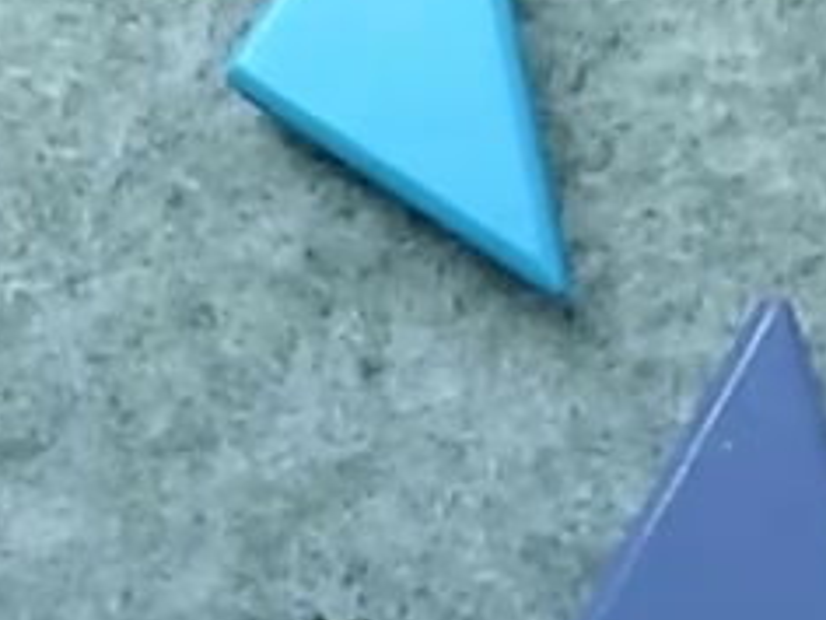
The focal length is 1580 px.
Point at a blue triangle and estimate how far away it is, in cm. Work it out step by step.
Location: (379, 54)
Endpoints: (228, 72), (512, 16)
Apparent size = √((512 − 228)² + (72 − 16)²) = 289 px
Real size ≈ 2.4 cm
Distance from the camera = focal length × real size ÷ apparent size = 1580 × 2.4 ÷ 289 = 13.1 cm
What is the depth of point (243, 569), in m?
0.14
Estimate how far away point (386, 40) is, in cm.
12.8
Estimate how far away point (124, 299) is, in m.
0.14
